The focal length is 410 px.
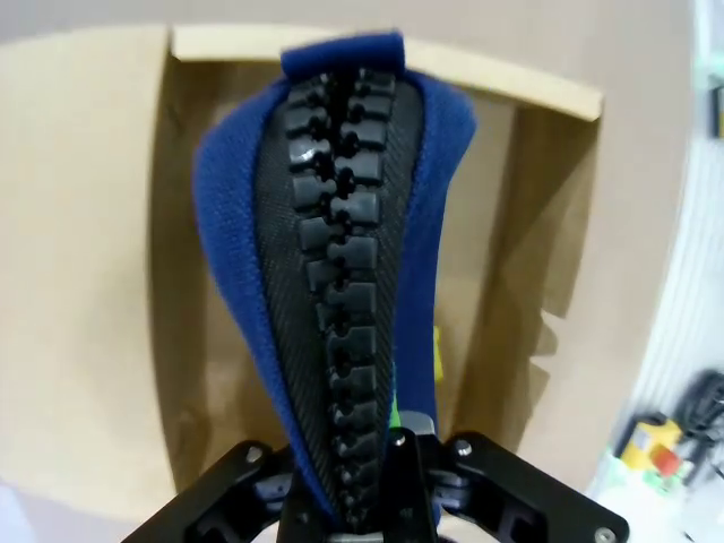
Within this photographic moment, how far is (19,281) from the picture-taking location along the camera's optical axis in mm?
136

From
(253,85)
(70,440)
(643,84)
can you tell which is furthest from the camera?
(643,84)

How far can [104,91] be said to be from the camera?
0.12 meters

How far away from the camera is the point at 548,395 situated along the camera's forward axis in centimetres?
19.0

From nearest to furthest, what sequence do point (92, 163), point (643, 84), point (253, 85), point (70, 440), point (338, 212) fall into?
point (338, 212)
point (92, 163)
point (70, 440)
point (253, 85)
point (643, 84)

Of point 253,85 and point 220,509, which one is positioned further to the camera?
point 253,85

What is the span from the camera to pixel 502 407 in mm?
224

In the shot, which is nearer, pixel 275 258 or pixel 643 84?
pixel 275 258

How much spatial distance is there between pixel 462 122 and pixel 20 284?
18.6 centimetres

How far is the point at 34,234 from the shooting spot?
0.13 m

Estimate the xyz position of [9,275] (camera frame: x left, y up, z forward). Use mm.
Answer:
(159, 1, 134)

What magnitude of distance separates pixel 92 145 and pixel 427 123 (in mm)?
129

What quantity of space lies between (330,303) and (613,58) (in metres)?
0.29

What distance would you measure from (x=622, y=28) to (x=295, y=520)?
34.2cm

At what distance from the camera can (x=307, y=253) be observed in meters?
0.07

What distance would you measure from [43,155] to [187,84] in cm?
7.0

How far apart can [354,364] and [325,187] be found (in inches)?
1.32

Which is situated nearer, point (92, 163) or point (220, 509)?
point (220, 509)

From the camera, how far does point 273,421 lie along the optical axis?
0.27m

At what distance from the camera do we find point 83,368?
15.1 cm

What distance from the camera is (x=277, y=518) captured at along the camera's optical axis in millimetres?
98

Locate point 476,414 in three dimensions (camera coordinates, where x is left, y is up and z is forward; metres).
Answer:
(-0.076, -0.092, 0.256)

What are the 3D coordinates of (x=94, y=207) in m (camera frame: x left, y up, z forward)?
(0.105, 0.027, 0.135)
